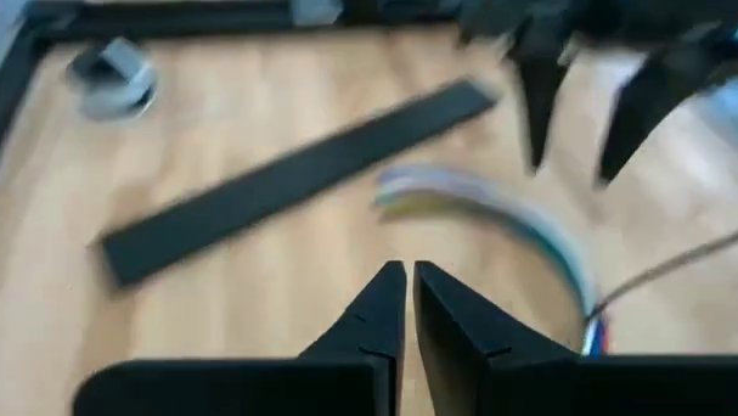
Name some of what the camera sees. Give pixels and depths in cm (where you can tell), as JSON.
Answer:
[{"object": "cables", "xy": [497, 215]}, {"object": "flat black rigid strip", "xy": [297, 179], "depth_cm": 35.0}]

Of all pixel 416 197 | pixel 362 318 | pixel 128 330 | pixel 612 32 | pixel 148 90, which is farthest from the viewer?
pixel 148 90

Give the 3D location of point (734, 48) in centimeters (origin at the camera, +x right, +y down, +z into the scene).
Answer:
(20.3, -8.9, 21.2)

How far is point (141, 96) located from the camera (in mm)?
402

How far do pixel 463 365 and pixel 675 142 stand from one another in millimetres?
474

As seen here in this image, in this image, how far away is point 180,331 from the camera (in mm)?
271

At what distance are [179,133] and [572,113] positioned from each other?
0.412m

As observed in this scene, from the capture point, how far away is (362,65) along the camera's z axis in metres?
0.466

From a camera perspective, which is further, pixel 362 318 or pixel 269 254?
pixel 269 254

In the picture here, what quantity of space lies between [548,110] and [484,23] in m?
0.068

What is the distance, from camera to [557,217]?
344mm

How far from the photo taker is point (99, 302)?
28.1 cm

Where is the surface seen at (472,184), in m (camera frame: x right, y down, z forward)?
(0.096, -0.022, 0.363)

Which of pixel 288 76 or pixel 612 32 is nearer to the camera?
pixel 612 32

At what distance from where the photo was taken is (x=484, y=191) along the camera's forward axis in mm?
358

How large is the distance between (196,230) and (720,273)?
43.2 cm

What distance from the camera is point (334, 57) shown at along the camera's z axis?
1.547ft

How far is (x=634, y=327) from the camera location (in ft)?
0.936
